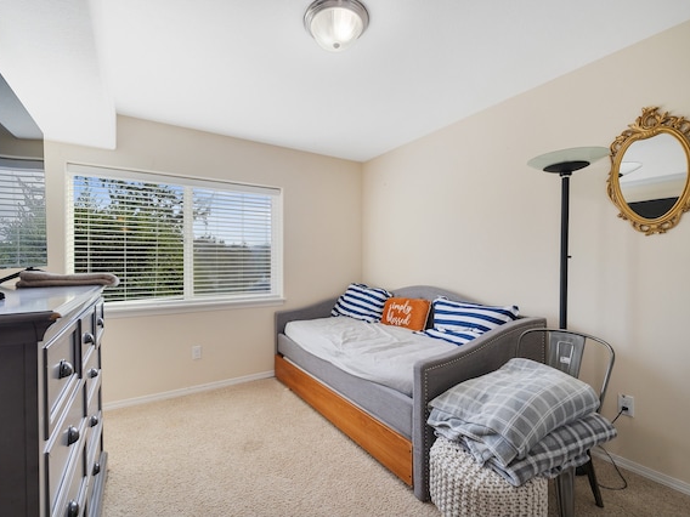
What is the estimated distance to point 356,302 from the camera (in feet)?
11.4

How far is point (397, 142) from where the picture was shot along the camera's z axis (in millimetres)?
3399

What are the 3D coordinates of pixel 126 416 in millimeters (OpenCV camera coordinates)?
(-1692, 1227, 2482)

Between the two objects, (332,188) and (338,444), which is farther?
(332,188)

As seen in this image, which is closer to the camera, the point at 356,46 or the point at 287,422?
the point at 356,46

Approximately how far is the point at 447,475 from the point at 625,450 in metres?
1.29

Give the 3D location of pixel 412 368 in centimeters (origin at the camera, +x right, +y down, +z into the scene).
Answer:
(38, 63, 190)

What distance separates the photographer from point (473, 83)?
2.28 metres

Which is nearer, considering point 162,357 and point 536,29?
point 536,29

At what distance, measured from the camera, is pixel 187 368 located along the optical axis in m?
2.92

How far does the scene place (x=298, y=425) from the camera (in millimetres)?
2411

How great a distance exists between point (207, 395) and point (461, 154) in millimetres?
3086

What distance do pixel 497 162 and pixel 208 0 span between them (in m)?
2.18

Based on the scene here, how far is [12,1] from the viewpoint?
1159 millimetres

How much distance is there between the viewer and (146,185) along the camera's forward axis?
9.22 feet

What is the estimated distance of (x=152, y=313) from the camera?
9.02 ft

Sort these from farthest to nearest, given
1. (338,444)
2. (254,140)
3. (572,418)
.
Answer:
(254,140) > (338,444) > (572,418)

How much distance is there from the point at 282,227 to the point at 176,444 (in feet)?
6.83

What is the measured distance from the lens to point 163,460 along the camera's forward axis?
1.98 meters

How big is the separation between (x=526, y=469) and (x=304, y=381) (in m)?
1.79

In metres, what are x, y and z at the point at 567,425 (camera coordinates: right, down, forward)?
(1.01, 0.76, 1.55)

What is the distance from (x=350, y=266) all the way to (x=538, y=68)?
2.51 meters

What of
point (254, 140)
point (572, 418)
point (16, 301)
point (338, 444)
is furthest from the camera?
point (254, 140)
